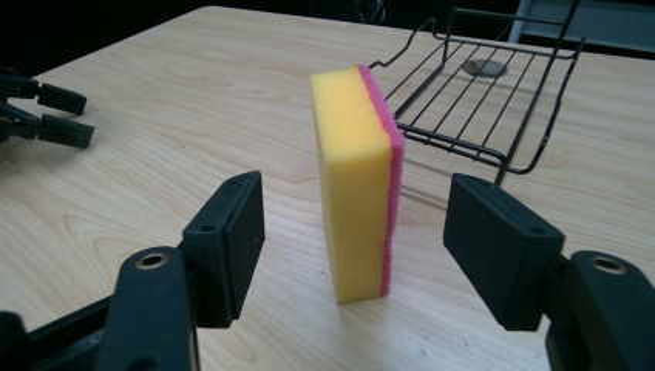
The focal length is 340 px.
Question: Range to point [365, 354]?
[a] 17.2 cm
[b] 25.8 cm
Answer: a

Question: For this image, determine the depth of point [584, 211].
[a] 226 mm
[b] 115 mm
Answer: a

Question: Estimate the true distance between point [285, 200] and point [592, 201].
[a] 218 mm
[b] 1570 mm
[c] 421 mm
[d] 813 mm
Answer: a

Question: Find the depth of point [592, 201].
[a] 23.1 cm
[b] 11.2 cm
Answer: a

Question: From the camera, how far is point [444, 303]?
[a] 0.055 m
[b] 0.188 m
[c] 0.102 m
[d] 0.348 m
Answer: b

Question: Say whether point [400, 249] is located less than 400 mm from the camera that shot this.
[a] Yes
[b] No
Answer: a

